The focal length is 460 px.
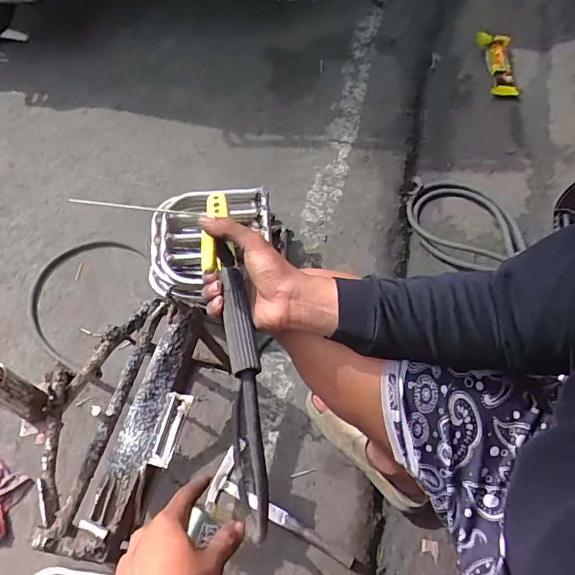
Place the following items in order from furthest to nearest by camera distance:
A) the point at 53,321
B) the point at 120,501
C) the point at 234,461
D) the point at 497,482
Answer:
the point at 53,321
the point at 234,461
the point at 120,501
the point at 497,482

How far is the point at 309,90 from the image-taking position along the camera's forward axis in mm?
1436

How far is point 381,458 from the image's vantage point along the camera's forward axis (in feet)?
2.64

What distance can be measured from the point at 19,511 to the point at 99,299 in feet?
1.54

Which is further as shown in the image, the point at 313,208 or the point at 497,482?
the point at 313,208

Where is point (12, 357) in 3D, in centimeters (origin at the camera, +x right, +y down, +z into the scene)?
(-65.2, 16.7, 108.2)

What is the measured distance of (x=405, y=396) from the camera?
0.50m

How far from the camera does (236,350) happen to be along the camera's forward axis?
1.536 ft

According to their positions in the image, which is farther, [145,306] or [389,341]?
[145,306]

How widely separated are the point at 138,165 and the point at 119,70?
1.466 ft

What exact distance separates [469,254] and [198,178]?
77.0 centimetres

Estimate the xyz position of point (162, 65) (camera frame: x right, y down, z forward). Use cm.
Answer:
(-41.2, -72.9, 149.8)

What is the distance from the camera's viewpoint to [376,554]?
2.796 ft

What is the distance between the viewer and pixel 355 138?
132.7cm

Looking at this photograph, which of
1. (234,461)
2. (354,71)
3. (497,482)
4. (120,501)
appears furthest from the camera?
(354,71)

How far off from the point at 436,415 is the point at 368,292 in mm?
157

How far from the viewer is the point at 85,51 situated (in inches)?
61.63

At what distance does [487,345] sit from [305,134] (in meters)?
1.04

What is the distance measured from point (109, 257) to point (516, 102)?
131.9 cm

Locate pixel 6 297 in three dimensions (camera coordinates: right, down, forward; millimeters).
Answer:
(-689, 25, 1117)

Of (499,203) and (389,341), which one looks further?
(499,203)

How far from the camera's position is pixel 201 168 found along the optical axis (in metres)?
1.31

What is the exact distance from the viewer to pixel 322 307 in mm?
474
